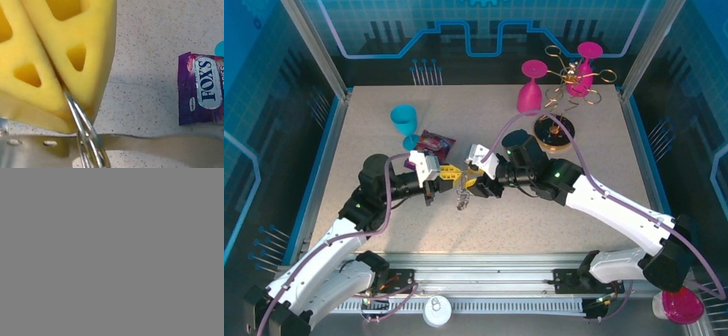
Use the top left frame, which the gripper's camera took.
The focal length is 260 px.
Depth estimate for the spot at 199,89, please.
39.6 centimeters
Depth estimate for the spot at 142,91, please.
42.0 centimeters
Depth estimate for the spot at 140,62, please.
45.5 centimeters
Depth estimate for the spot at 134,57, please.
46.1 centimeters
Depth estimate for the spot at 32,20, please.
6.3 centimeters
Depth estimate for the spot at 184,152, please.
36.4 centimeters
